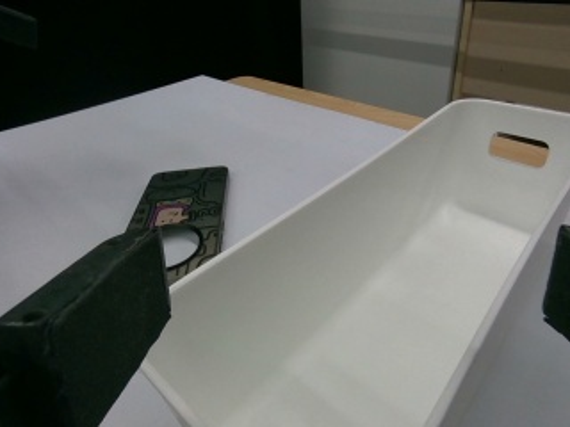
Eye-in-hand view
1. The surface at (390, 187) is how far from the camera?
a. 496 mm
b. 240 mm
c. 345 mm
b.
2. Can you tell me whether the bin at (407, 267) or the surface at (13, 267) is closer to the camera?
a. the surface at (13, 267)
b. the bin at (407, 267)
b.
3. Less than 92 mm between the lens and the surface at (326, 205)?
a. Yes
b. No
b.
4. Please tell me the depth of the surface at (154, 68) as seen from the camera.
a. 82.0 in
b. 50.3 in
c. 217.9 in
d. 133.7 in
b.
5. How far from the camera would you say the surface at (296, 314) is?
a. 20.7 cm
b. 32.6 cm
a.
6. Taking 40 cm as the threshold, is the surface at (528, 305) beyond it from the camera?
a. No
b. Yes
a.
